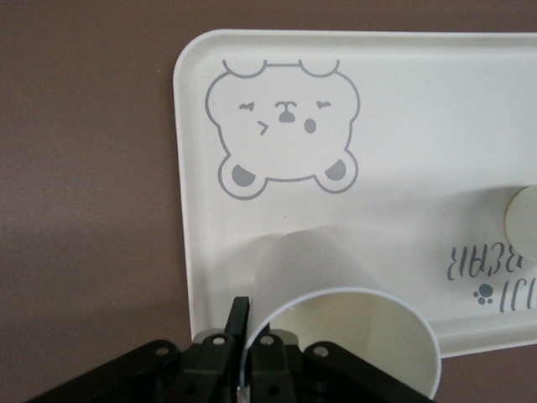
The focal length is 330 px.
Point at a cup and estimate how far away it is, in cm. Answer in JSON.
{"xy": [314, 293], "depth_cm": 12.1}
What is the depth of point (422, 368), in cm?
13.9
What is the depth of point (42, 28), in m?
0.193
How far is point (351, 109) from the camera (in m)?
0.220
